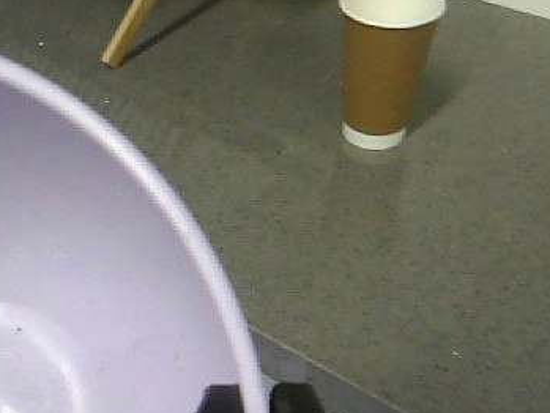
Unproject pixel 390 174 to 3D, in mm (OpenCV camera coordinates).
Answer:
(104, -29, 710)

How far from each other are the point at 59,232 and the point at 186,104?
2.138ft

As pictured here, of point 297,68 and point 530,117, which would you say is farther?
point 297,68

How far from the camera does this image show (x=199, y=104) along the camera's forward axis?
803mm

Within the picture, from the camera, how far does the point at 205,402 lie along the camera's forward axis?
0.107m

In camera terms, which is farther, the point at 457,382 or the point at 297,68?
the point at 297,68

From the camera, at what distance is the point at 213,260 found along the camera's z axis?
12.5 cm

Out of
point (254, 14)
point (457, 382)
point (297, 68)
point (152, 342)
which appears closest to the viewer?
point (152, 342)

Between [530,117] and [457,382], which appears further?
[530,117]

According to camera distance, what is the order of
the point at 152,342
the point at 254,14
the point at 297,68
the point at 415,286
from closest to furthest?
1. the point at 152,342
2. the point at 415,286
3. the point at 297,68
4. the point at 254,14

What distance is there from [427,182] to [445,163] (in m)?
0.036

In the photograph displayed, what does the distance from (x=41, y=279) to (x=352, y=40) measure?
551 millimetres

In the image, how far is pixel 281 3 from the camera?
97.6 centimetres

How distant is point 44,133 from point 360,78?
0.578 m

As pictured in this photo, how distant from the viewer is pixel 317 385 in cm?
55.0

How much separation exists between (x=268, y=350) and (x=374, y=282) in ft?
0.326

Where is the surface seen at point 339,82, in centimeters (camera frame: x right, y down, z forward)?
(6.9, -13.2, 84.2)

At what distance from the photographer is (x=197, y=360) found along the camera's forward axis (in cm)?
15.1

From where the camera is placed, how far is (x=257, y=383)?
112mm

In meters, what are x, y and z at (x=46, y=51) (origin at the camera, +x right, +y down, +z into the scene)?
(-0.259, -0.176, 0.896)

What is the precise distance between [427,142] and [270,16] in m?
0.302

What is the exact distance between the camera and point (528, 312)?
0.579 meters

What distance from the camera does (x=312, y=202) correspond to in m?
0.678
